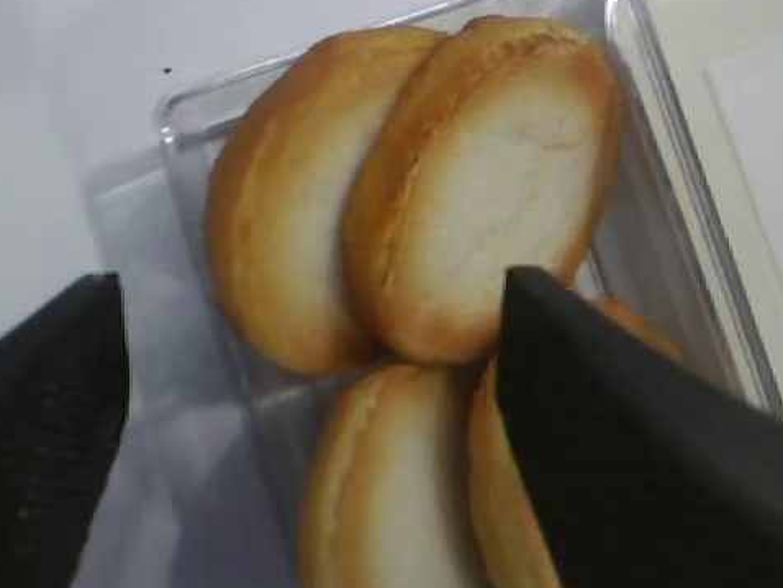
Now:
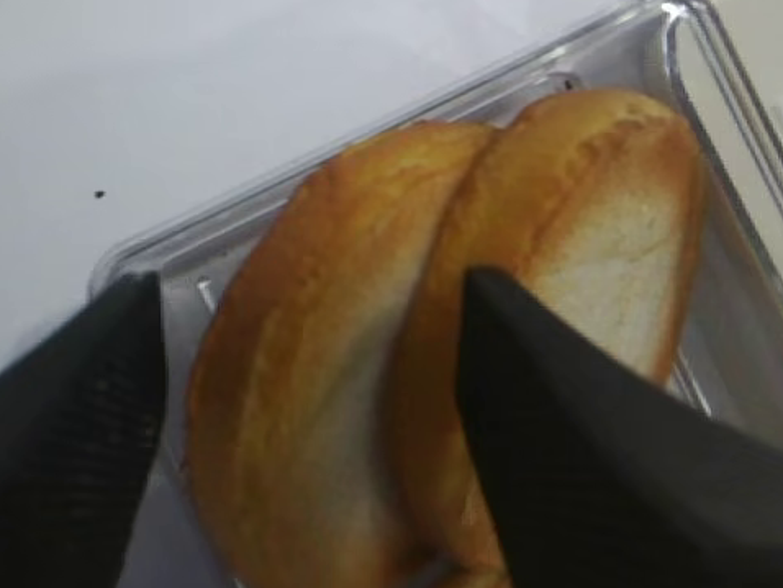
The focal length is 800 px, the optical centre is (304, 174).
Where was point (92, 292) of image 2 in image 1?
[154, 139]
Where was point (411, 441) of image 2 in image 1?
[357, 230]
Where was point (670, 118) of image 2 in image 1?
[582, 43]
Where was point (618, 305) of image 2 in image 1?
[528, 177]
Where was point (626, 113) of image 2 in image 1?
[545, 31]
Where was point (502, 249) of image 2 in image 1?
[435, 105]
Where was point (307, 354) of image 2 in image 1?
[292, 154]
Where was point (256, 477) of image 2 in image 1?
[247, 229]
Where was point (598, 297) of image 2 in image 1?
[511, 163]
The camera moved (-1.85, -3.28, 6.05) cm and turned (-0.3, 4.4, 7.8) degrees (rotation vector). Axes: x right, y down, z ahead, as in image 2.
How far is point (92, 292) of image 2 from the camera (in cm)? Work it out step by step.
In image 1: (154, 139)
Lens distortion: small
Corrected for the turn = (154, 139) rotated by (0.3, -4.4, -7.8) degrees = (86, 159)
Shift in y = 159 − 292 = -133 px
Pixels from centre = 159 − 174 = -15 px
Depth = (focal length × move down − pixels from centre × move ahead) / shift = (800 × (-3.28) − (-15) × 6.05) / (-133) = (-2624 − (-90.75)) / (-133) = -2533.25 / (-133) = 19.0 cm
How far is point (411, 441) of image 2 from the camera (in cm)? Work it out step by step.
In image 1: (357, 230)
Lens distortion: small
Corrected for the turn = (357, 230) rotated by (0.3, -4.4, -7.8) degrees = (302, 222)
Shift in y = 222 − 441 = -219 px
Pixels from centre = 222 − 174 = 48 px
Depth = (focal length × move down − pixels from centre × move ahead) / shift = (800 × (-3.28) − 48 × 6.05) / (-219) = (-2624 − 290.4) / (-219) = -2914.4 / (-219) = 13.3 cm
